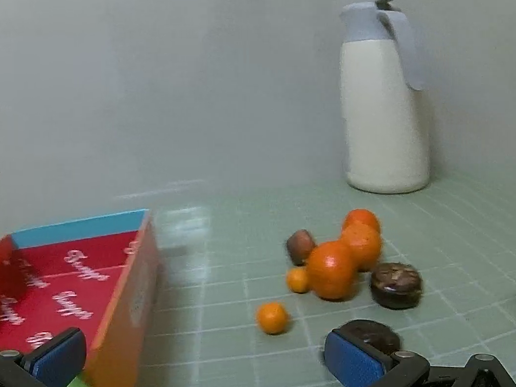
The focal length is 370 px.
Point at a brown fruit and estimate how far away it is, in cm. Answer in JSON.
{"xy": [300, 245], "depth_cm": 31.0}
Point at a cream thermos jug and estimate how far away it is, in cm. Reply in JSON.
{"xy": [384, 101], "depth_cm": 40.4}
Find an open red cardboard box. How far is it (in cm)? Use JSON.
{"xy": [51, 292], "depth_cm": 34.5}
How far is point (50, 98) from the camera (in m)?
0.56
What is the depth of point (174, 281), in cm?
33.6
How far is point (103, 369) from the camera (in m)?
0.16
